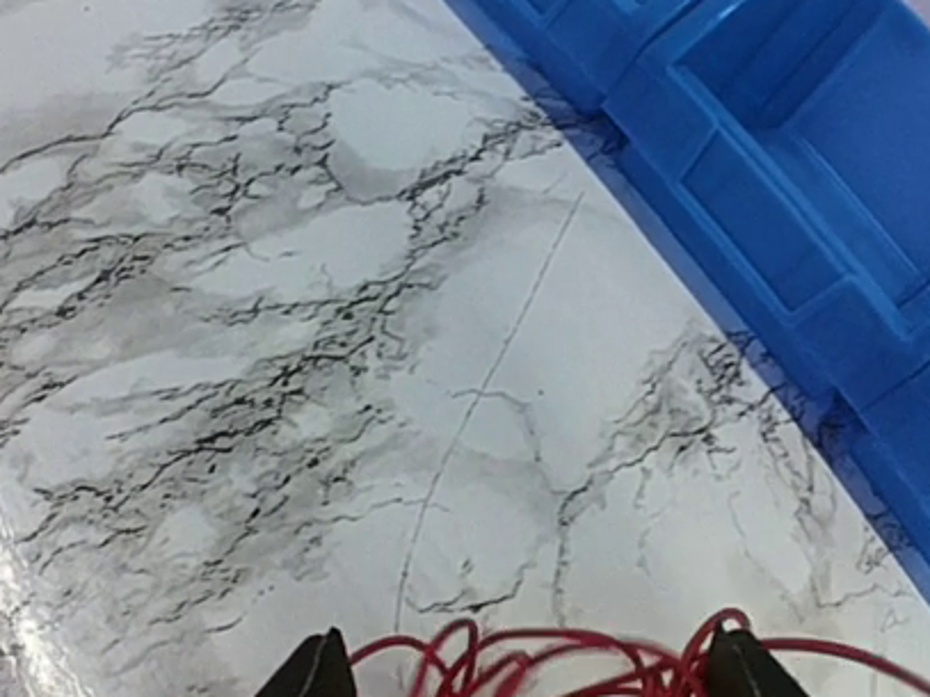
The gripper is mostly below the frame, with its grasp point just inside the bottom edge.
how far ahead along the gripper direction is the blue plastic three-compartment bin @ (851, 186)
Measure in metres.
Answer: 0.362 m.
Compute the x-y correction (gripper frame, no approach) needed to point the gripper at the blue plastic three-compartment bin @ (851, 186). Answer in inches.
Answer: 7.9 in right / 1.9 in down.
